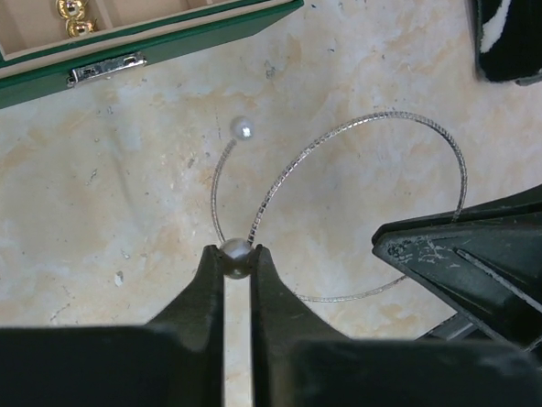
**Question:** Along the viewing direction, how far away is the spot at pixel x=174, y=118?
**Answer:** 24.6cm or so.

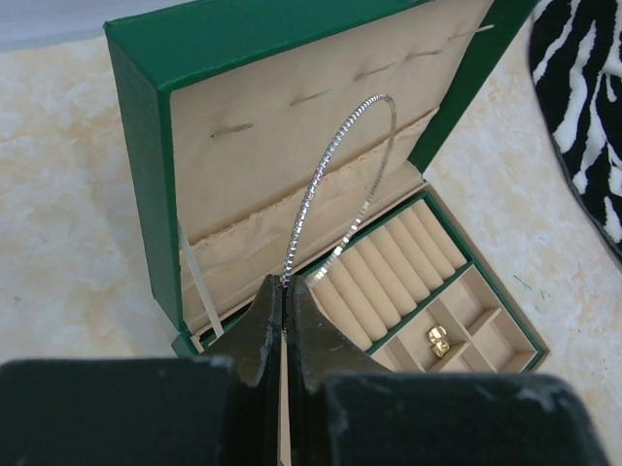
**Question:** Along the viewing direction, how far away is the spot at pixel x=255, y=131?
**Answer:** 17.3cm or so.

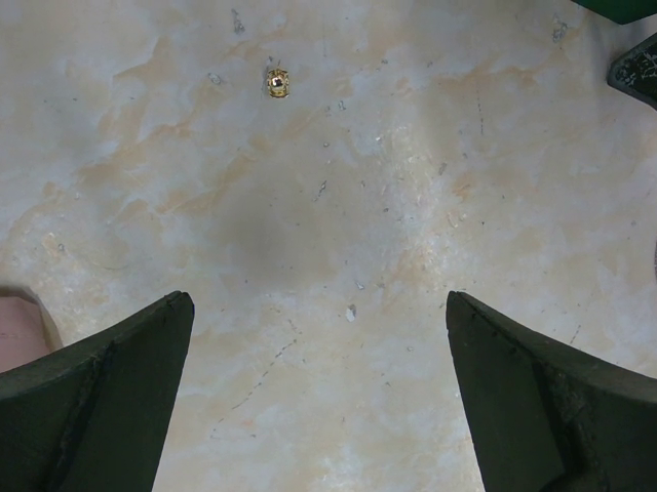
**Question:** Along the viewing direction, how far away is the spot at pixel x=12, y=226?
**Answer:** 19.0cm or so.

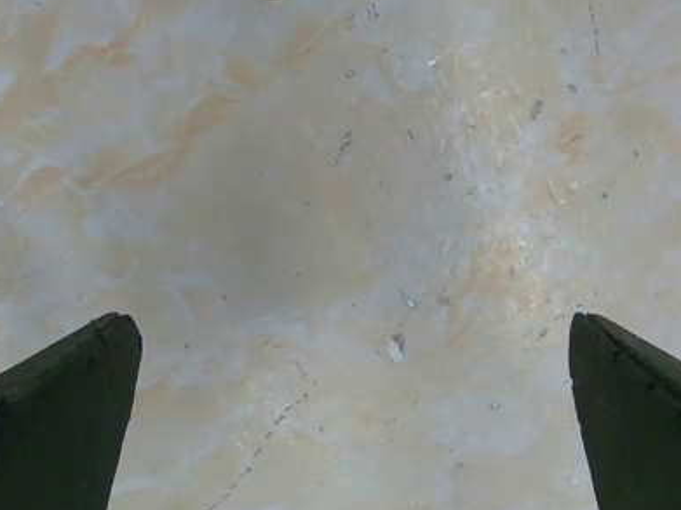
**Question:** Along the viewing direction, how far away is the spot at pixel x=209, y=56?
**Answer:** 21.2cm or so.

